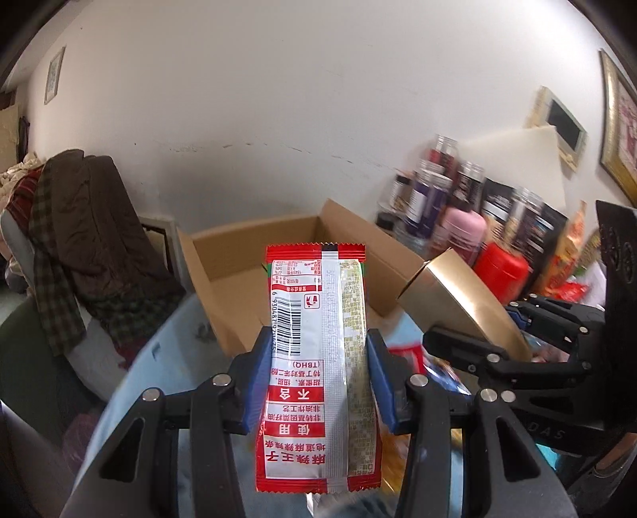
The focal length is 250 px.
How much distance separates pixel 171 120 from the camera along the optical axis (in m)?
0.565

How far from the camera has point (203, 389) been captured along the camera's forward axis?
0.069 meters

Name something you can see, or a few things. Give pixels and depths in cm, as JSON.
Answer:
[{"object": "gold box", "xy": [457, 302], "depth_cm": 11.7}, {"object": "open cardboard box", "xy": [235, 255], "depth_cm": 38.2}]

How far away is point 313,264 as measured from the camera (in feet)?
0.438

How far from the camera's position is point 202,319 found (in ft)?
1.025

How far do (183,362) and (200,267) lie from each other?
0.118 metres

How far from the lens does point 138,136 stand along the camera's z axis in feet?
1.986

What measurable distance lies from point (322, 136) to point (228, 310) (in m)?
0.458

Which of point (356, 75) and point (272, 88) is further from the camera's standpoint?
point (272, 88)

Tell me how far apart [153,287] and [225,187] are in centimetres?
40.9

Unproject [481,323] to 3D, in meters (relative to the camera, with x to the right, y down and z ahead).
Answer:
(0.092, 0.030, 0.112)

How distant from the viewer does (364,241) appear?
1.233ft

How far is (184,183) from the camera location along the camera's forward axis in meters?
0.677

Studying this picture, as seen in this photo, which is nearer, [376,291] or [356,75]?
[376,291]

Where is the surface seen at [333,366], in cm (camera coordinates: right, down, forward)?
(0.7, 4.4, 10.5)

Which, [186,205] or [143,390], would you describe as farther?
[186,205]

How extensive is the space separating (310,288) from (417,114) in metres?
0.550

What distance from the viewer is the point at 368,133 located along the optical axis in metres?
0.510
